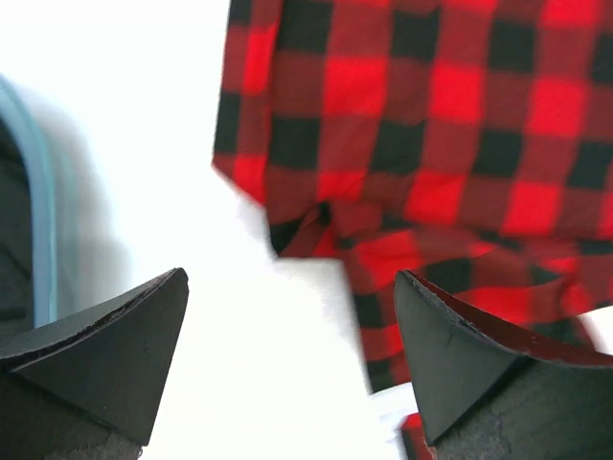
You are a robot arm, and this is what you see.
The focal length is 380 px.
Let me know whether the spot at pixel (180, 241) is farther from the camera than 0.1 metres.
Yes.
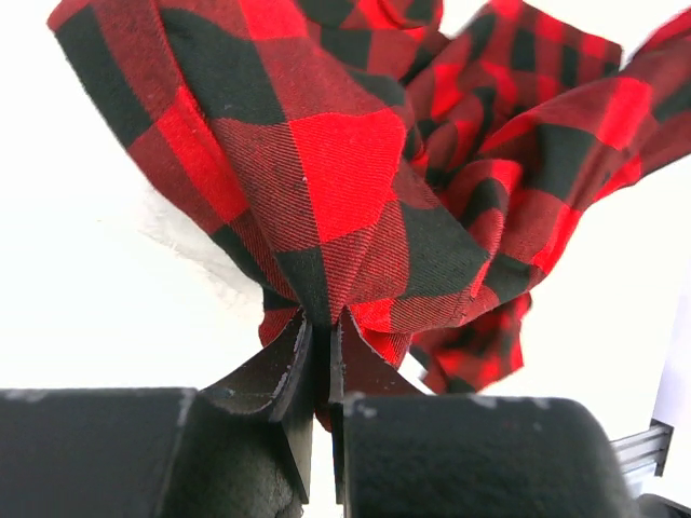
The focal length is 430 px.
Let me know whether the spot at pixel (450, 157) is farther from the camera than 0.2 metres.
Yes.
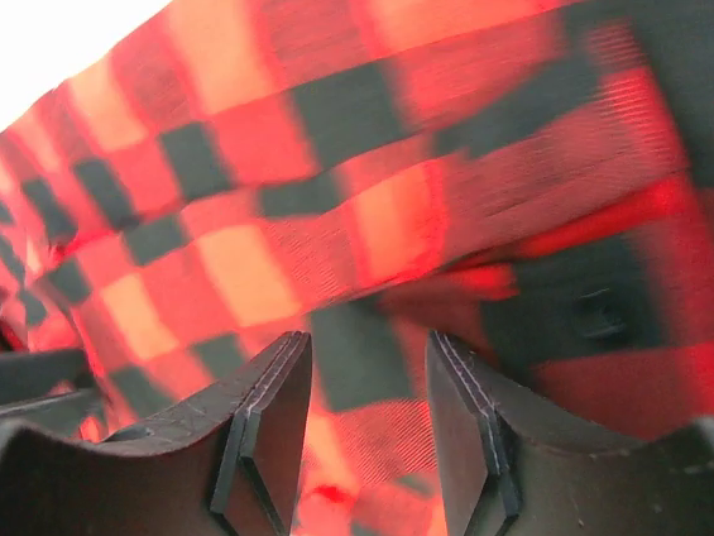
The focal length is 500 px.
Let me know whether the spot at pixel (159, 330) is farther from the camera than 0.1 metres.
Yes.
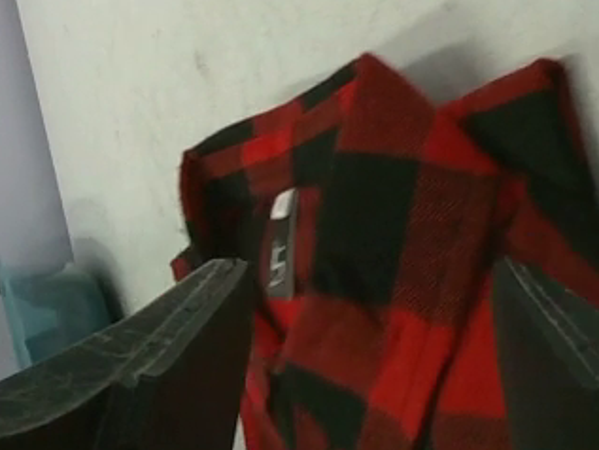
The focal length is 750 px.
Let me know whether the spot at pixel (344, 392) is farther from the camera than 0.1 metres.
Yes.
